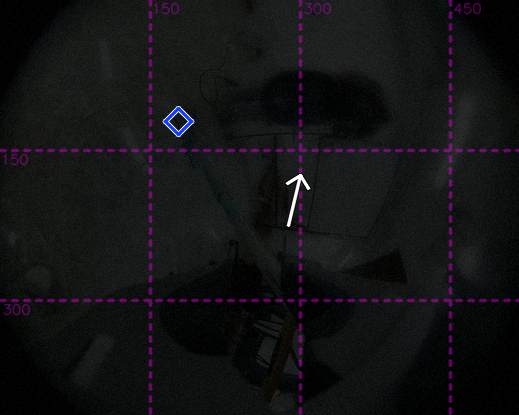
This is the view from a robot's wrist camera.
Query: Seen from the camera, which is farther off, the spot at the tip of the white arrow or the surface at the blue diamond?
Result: the spot at the tip of the white arrow
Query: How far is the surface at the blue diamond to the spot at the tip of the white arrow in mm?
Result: ~2571 millimeters
